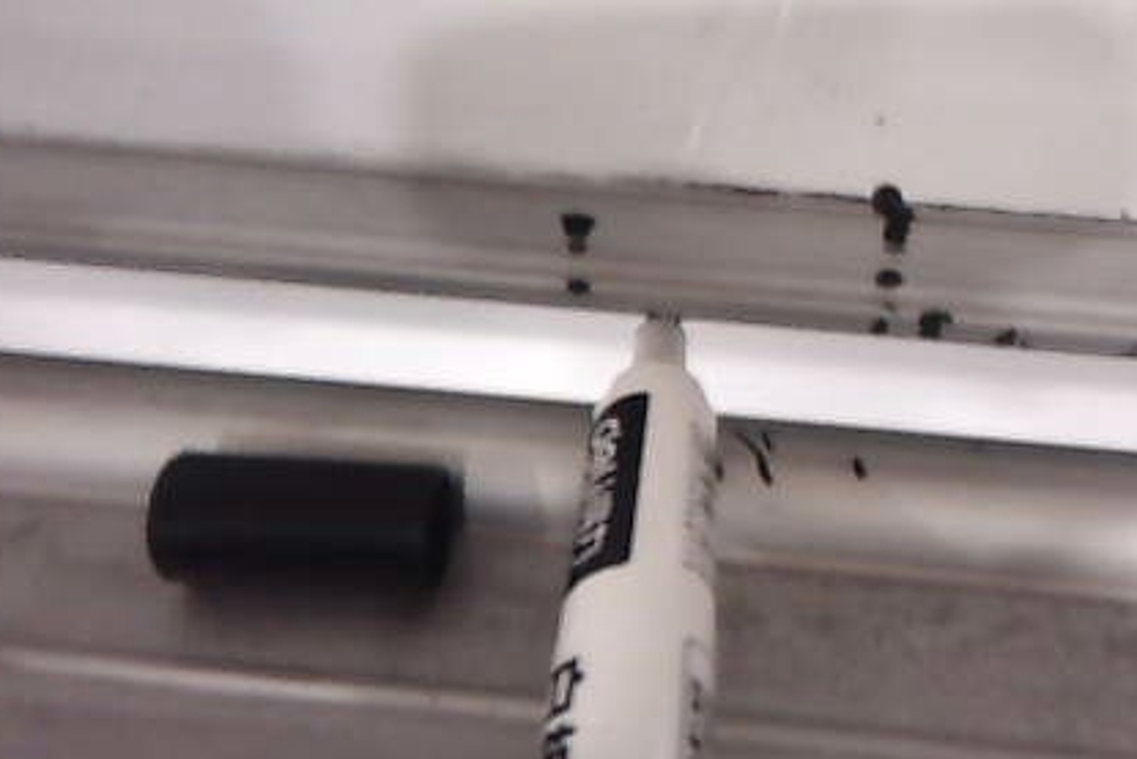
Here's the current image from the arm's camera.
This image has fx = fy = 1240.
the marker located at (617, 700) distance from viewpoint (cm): 10
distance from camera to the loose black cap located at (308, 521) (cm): 14
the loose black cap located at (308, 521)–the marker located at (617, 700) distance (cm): 6
